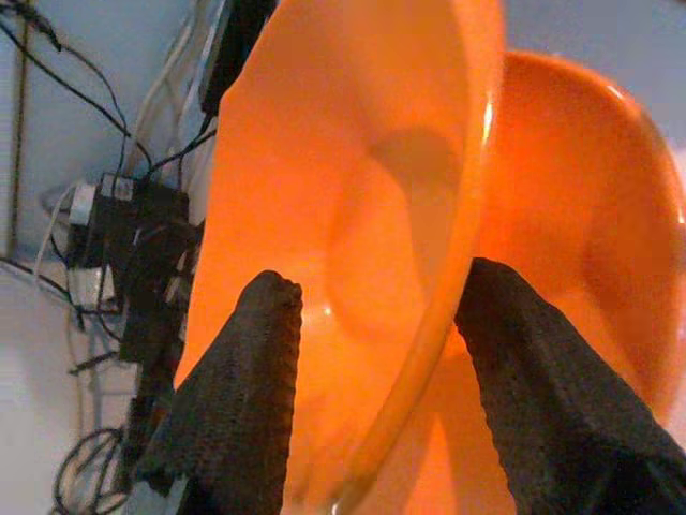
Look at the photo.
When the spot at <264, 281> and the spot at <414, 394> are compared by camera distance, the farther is the spot at <264, 281>.
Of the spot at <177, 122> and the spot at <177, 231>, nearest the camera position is the spot at <177, 231>.
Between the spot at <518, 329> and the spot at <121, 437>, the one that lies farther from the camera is the spot at <121, 437>.
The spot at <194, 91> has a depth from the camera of 50.7 cm.
